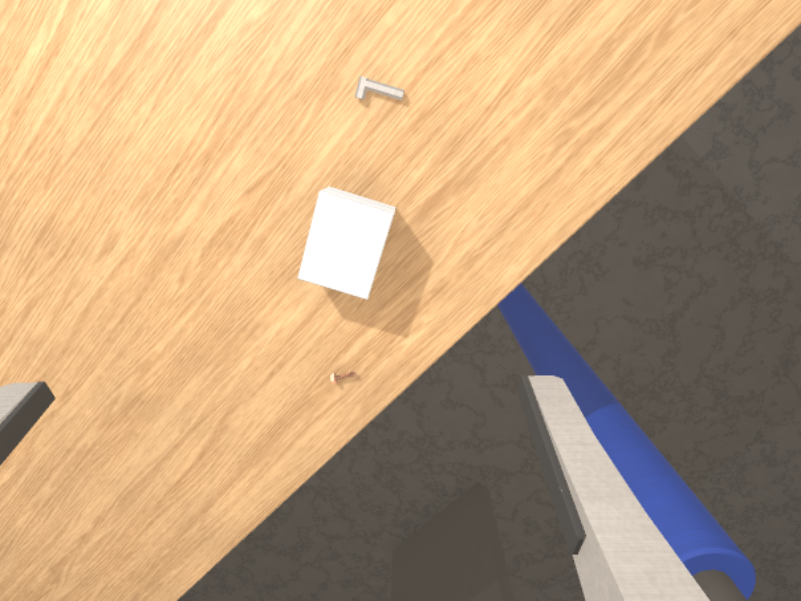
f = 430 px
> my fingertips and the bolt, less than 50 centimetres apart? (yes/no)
Yes.
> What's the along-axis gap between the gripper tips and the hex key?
Roughly 27.4 centimetres.
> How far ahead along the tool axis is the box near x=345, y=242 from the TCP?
Roughly 21.5 centimetres.
